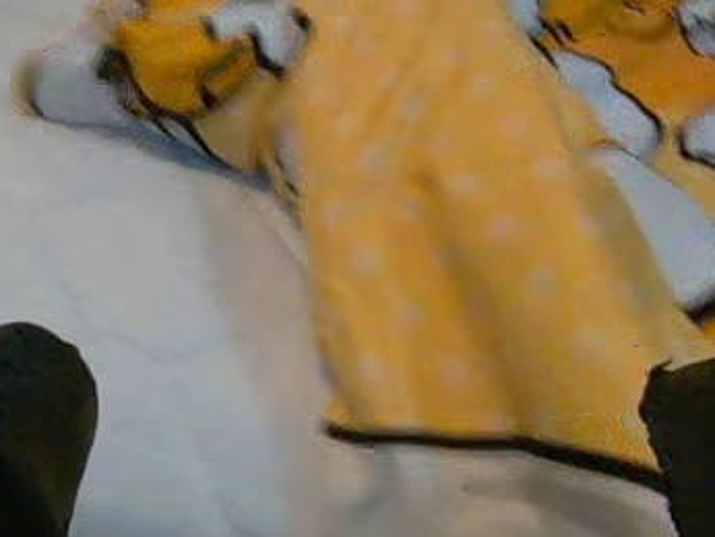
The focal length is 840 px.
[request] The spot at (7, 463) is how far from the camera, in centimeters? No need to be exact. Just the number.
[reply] 7
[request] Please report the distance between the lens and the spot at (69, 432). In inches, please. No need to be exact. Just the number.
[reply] 3
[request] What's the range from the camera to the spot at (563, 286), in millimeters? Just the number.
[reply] 260
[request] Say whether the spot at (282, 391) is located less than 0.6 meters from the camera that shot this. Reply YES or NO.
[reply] YES.
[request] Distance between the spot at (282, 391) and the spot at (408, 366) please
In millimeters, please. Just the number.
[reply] 65
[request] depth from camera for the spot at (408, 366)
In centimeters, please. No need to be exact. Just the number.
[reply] 29
